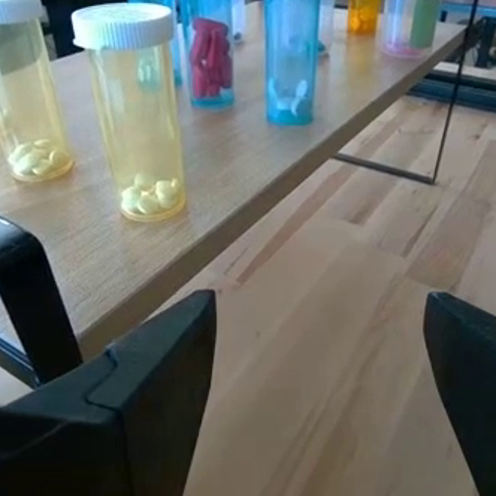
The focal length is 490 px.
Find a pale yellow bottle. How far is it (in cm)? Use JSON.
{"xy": [121, 30], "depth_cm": 12.2}
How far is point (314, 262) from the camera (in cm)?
37.5
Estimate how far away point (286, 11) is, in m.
0.199
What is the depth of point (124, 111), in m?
0.138
